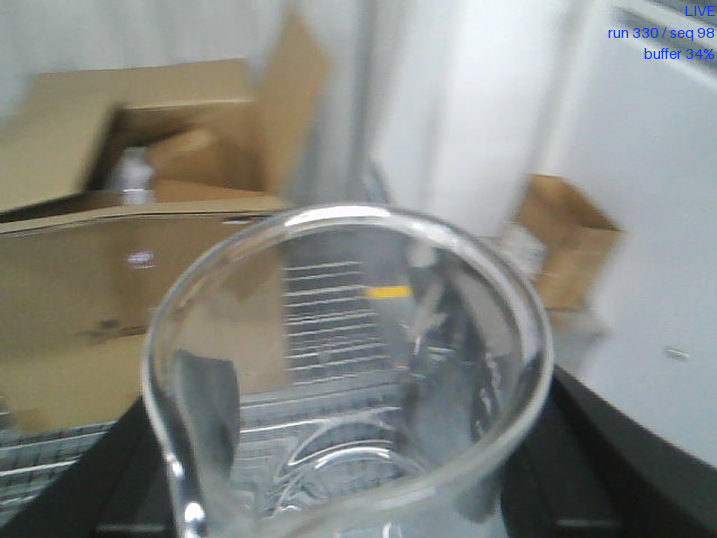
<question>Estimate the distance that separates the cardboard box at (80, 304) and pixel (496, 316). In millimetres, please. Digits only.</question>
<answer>895</answer>
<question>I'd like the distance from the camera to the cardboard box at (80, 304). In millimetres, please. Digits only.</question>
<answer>865</answer>
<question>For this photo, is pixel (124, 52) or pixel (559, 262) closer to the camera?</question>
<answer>pixel (559, 262)</answer>
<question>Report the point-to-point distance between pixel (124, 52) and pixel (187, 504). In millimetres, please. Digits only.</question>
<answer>1402</answer>
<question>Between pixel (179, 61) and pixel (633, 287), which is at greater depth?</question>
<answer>pixel (179, 61)</answer>
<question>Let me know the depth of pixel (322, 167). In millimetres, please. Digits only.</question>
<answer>1467</answer>
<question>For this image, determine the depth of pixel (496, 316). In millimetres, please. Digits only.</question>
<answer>97</answer>
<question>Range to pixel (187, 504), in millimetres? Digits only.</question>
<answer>76</answer>
